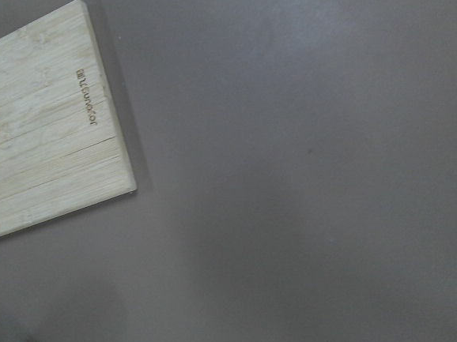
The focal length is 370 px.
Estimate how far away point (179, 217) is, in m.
0.418
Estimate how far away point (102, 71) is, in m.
0.435
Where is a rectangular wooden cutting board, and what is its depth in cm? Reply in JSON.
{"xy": [54, 160], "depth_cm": 44.1}
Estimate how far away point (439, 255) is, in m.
0.351
